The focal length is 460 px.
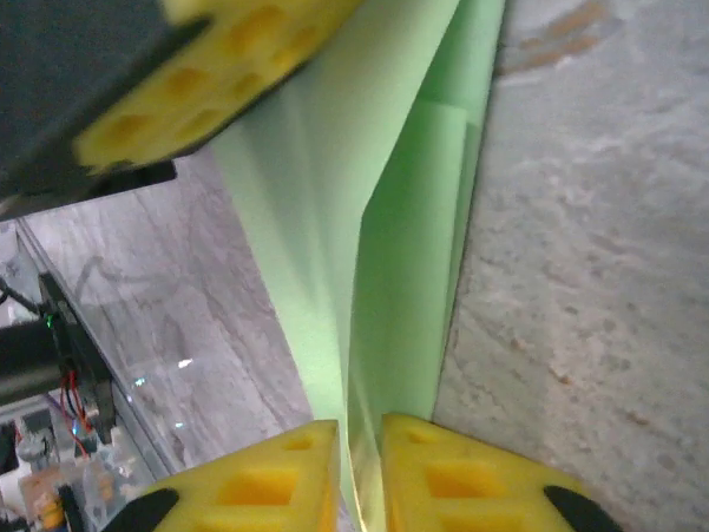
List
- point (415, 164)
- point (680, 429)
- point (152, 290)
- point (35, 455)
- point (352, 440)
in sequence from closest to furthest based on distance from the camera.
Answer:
1. point (680, 429)
2. point (415, 164)
3. point (352, 440)
4. point (152, 290)
5. point (35, 455)

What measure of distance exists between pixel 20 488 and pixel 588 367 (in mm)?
961

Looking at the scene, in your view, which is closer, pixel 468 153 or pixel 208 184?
pixel 468 153

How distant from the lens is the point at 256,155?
0.374ft

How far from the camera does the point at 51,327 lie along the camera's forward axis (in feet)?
1.24

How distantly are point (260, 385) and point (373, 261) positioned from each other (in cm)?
7.3

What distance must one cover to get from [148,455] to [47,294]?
0.751 feet

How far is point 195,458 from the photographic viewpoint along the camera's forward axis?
0.21 meters

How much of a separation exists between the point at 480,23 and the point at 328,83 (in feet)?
0.11

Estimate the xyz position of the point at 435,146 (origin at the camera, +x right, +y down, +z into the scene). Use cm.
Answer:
(1.3, -1.9, 7.4)

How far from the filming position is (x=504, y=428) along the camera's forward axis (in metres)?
0.08

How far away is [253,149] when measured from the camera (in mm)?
114

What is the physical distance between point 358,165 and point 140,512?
65mm

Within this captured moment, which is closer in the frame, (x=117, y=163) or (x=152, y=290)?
(x=117, y=163)

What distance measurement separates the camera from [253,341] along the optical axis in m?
0.14

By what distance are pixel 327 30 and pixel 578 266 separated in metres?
0.06

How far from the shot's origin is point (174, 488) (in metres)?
0.07

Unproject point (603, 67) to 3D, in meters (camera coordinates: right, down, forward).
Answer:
(0.030, -0.024, 0.055)

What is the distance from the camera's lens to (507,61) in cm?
6.4

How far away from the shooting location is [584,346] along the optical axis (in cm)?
6.4

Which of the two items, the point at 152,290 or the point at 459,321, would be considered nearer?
the point at 459,321

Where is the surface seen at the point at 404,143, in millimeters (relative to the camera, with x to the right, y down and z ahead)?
(8, -21, 78)

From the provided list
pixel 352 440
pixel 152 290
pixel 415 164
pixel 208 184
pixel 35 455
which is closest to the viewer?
pixel 415 164
